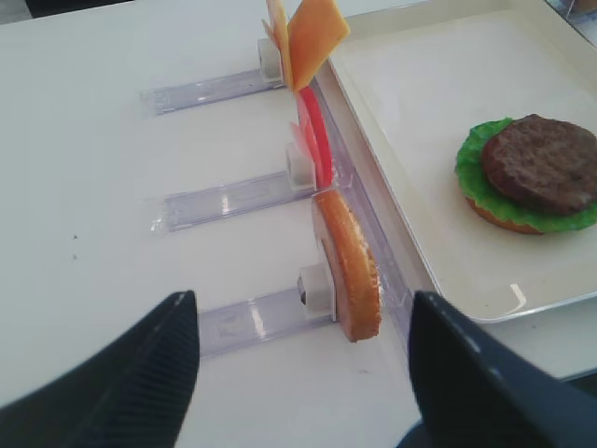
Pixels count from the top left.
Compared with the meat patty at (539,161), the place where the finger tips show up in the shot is lower.
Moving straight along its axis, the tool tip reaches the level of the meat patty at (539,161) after 0.229 m.
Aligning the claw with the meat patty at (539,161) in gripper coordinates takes 0.182 m right and 0.027 m down.
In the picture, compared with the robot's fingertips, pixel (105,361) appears lower.
